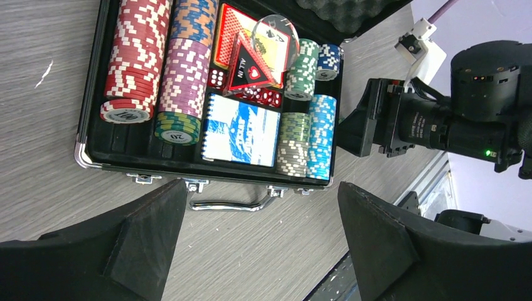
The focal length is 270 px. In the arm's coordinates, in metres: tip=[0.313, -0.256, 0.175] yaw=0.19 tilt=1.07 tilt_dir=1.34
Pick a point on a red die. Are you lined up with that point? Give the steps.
Red die: pixel (216, 81)
Spot straight below the gripper: (168, 176)
Offset right in the image ~ 0.036 m
Offset up in the image ~ 0.096 m
Image right, in the arm's axes = (cos(yaw), sin(yaw)) = (cos(0.19), sin(0.19)) = (0.982, 0.189)
Image up, in the arm's axes = (-sin(yaw), cos(yaw)) = (-0.189, 0.982)
Move = offset right * image right + offset up * image up = 0.036 * (0.982, 0.189) + 0.096 * (-0.189, 0.982) = (0.017, 0.101) m
New position = tip + move = (0.313, -0.256) + (0.017, 0.101) = (0.330, -0.155) m
Distance to move = sqrt(0.017**2 + 0.101**2) = 0.102 m
Lined up (within 0.02 m)? 0.102 >= 0.02, so no
